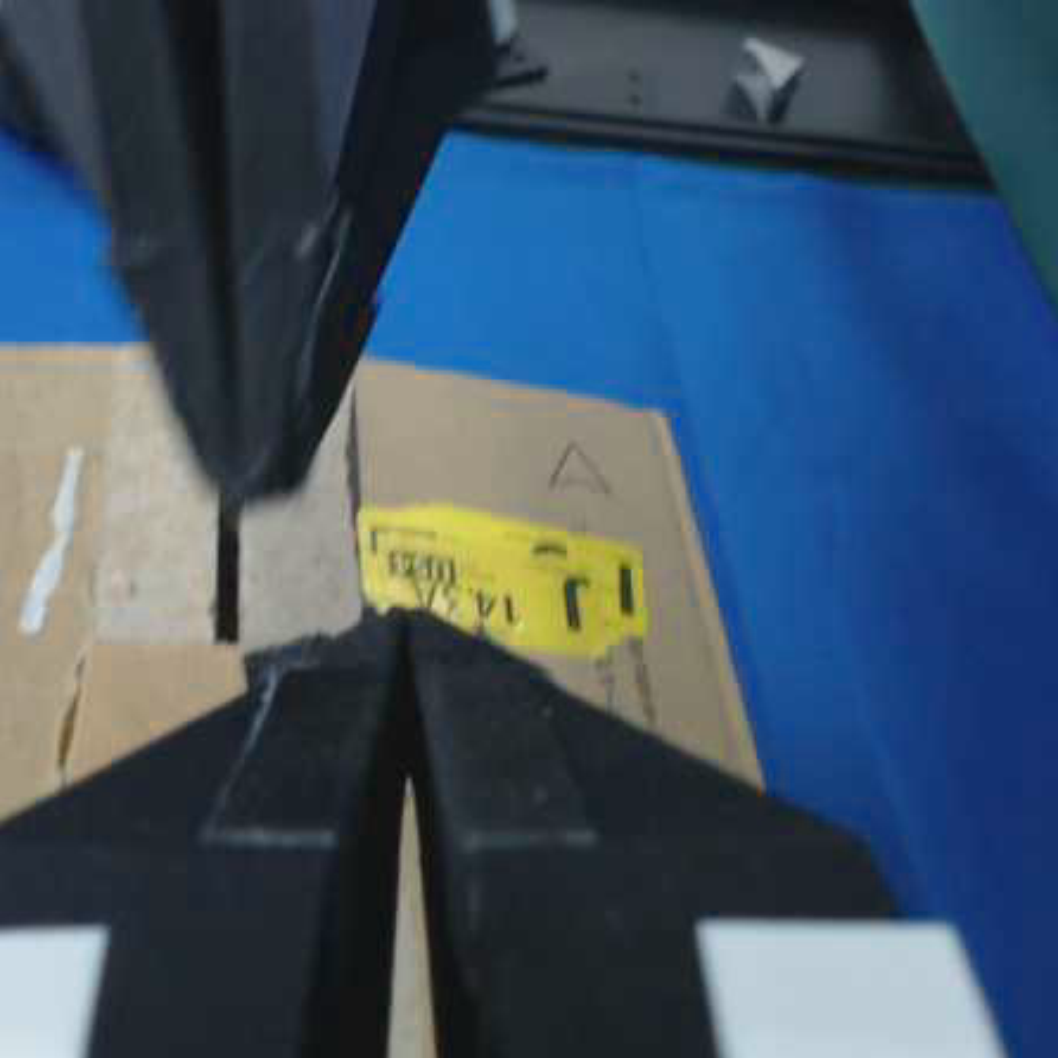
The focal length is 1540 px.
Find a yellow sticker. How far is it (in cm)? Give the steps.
Position in the image: (518, 582)
Edge pixels: (358, 552), (647, 610)
Apparent span = sqrt((647 - 358)**2 + (610 - 552)**2) = 295 px
True span ~ 6.2 cm
Distance = focal length * true span / apparent span = 1540 * 6.2 / 295 = 32.4 cm
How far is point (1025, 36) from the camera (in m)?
0.636
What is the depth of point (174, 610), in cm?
29.4
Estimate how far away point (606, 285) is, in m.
0.584
